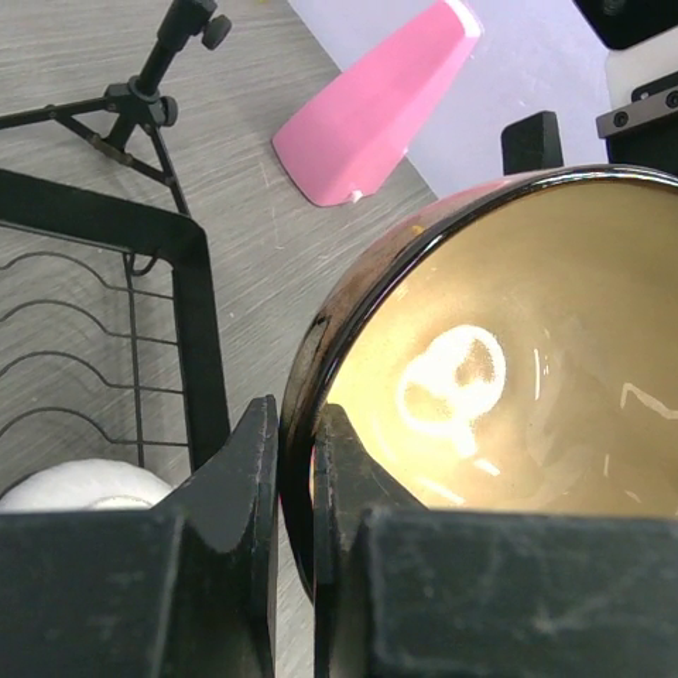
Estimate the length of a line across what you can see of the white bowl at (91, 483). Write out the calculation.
Actual size ~ 7.1 cm
Edge pixels: (13, 487), (166, 482)
Size in the image = sqrt((166 - 13)**2 + (487 - 482)**2) = 153 px
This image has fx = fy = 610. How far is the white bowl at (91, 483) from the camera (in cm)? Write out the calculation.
Distance from the camera = focal length * actual size / size in the image = 610 * 7.1 / 153 = 28.3 cm
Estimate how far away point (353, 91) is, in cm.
53.6
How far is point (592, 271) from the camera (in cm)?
16.0
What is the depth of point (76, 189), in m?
0.364
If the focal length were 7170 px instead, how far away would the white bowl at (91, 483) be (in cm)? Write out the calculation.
Distance from the camera = focal length * actual size / size in the image = 7170 * 7.1 / 153 = 332.7 cm
